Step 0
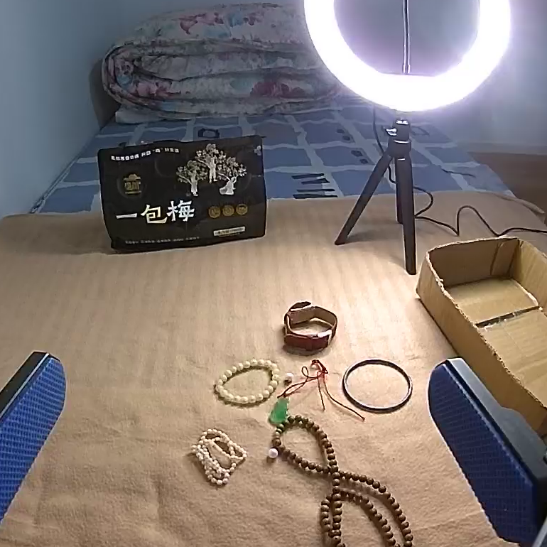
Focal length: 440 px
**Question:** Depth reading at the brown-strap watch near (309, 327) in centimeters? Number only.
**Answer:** 48.4

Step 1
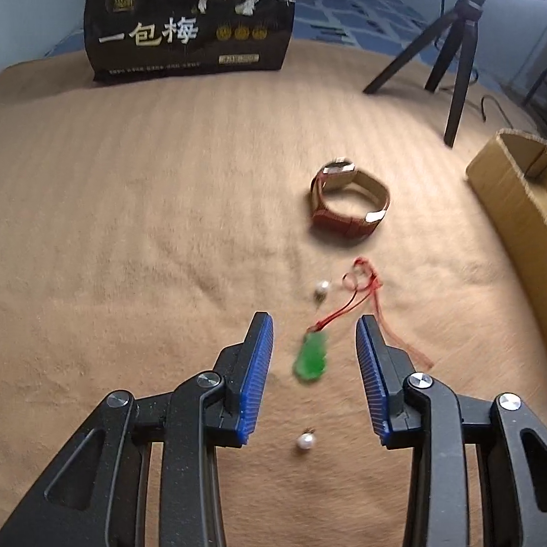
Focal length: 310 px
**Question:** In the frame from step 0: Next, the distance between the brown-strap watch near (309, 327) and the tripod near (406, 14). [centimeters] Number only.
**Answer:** 38.9

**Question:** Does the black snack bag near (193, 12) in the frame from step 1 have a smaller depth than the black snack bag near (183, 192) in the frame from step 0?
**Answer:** yes

